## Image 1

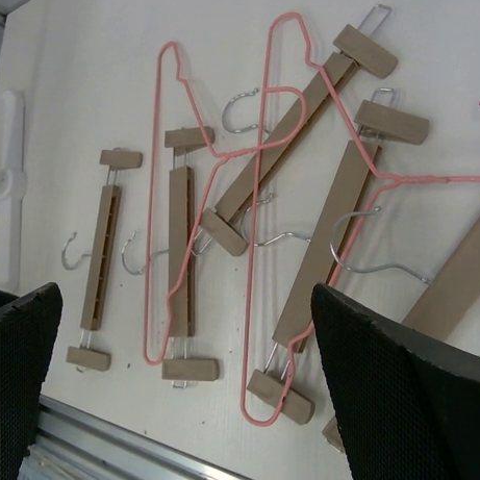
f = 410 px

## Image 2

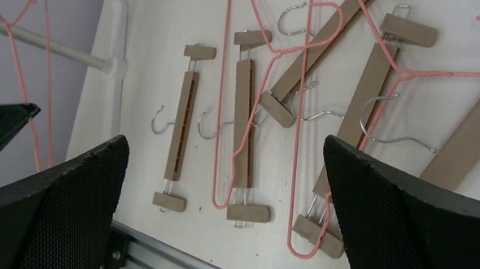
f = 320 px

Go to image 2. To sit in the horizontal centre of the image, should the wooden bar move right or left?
left
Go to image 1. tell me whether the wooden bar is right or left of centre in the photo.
left
